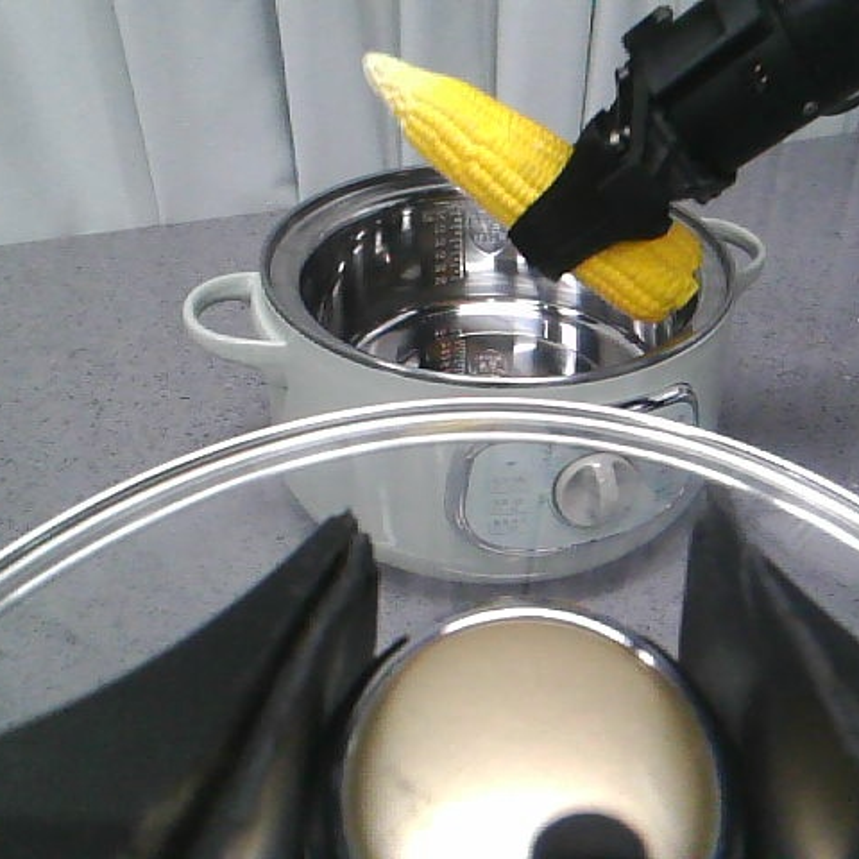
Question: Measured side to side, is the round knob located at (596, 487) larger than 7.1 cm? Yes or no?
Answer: No

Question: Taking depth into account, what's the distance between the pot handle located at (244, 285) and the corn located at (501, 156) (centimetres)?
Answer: My estimate is 14.7 cm.

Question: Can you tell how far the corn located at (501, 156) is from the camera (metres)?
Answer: I'd estimate 0.390 m.

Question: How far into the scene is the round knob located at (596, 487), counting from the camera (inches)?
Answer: It's about 14.7 in away.

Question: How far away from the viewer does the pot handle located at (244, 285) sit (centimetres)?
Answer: About 43.5 cm from the camera.

